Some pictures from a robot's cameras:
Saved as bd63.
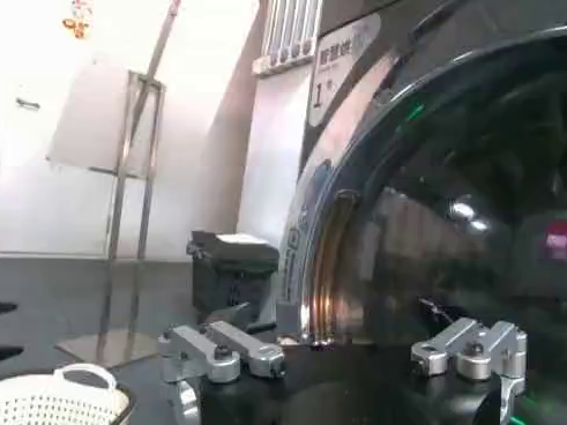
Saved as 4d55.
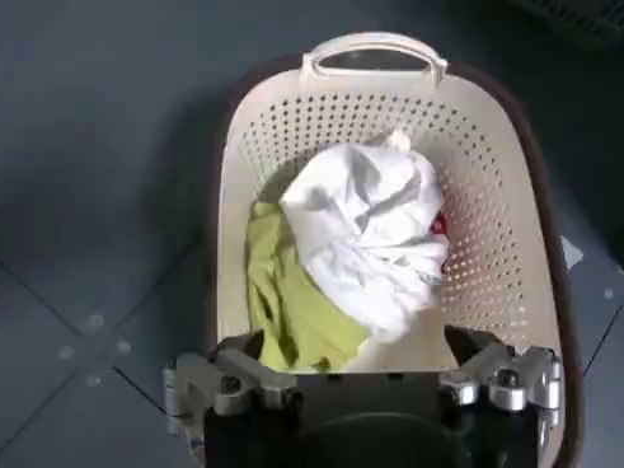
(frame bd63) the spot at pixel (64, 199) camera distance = 3.1 m
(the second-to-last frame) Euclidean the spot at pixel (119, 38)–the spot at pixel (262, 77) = 1.0 m
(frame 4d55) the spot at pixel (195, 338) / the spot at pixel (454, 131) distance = 0.4 m
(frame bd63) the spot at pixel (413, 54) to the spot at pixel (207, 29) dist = 1.4 m
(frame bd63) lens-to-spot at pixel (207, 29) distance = 1.6 m
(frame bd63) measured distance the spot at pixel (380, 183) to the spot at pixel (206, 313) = 1.5 m
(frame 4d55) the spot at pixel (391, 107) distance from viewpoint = 0.5 m
